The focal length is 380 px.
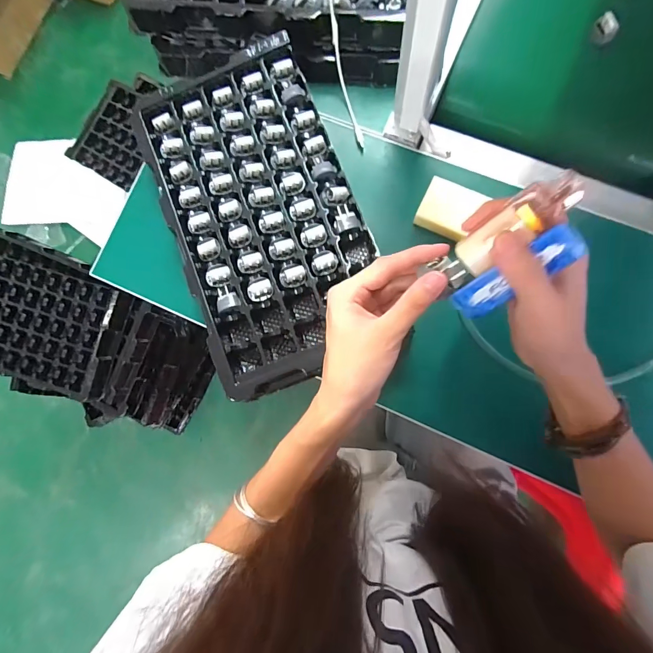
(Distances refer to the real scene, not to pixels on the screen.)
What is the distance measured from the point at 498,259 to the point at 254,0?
0.45 metres

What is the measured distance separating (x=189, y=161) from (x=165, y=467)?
3.607ft

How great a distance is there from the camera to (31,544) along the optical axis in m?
1.19

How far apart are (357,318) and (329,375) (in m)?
0.04

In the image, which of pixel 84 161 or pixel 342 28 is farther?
pixel 84 161

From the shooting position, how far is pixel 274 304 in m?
0.41

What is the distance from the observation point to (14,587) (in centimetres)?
116.9

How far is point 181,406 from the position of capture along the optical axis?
1165mm

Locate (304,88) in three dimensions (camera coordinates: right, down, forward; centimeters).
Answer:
(-2.5, -26.9, 42.6)

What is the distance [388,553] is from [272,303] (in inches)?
10.33

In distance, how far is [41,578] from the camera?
1237mm

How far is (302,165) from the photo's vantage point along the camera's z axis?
1.359 ft

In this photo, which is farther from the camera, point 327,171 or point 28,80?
point 28,80

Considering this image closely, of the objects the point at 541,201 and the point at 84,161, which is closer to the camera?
the point at 541,201

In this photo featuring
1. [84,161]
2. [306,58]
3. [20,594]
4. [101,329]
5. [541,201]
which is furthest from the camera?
[20,594]

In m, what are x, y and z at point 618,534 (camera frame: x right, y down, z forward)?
(0.251, 0.178, 0.324)

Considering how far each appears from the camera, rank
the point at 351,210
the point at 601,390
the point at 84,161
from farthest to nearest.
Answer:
1. the point at 84,161
2. the point at 351,210
3. the point at 601,390

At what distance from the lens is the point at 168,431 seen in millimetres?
1186

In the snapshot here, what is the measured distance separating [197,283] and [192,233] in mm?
60

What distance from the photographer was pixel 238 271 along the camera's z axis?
1.346 ft

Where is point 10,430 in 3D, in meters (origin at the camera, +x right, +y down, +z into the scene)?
(-1.034, 0.341, 1.233)

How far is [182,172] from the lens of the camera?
42.2 cm

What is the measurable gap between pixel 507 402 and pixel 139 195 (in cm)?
52.1
